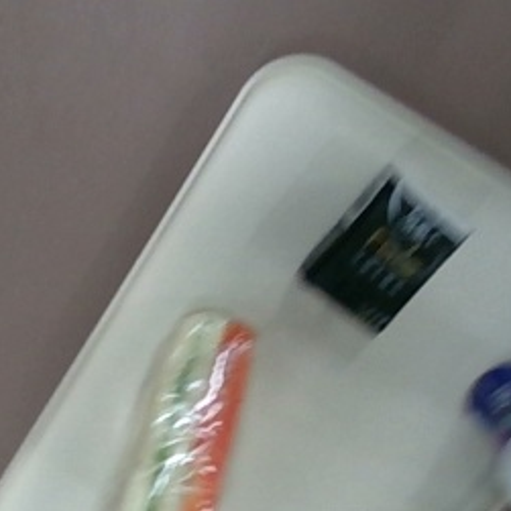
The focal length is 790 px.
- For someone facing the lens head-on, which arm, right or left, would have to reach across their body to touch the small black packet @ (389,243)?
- right
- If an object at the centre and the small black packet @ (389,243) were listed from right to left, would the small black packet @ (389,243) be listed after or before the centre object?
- before
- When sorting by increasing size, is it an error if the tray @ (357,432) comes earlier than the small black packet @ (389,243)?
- yes
